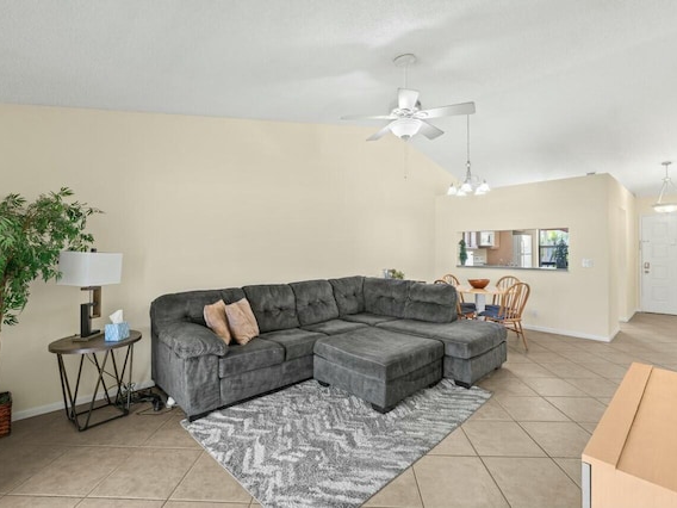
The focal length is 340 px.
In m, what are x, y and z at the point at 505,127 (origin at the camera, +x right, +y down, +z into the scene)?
(2.25, -1.71, 4.65)

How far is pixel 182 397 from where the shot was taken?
2.62 m

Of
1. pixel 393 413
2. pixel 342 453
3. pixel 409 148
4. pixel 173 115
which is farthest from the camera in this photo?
pixel 409 148

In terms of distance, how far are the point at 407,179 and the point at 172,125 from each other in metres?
3.88

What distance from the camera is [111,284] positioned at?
278 cm

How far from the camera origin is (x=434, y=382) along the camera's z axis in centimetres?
318

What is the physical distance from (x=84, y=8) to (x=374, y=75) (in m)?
2.08

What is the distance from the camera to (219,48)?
2.30m

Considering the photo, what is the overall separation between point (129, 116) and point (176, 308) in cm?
181

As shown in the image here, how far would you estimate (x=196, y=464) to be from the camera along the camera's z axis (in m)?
2.09

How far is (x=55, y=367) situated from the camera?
2796 millimetres

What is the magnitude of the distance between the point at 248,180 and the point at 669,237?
7883 mm

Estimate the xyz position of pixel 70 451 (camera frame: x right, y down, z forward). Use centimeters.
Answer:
(-174, 129, 224)

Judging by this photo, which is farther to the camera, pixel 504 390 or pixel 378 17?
pixel 504 390

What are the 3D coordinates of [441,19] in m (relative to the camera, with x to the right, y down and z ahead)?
(0.69, -1.56, 2.30)

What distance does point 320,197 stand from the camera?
4.68m

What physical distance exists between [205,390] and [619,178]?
22.3 feet

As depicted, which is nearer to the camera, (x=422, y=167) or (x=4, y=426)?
(x=4, y=426)

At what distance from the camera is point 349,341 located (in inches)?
124

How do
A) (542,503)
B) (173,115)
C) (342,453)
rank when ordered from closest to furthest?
(542,503) < (342,453) < (173,115)

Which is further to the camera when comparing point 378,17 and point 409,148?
point 409,148

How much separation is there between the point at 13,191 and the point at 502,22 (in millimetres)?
3787

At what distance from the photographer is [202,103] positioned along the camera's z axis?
3.16 metres
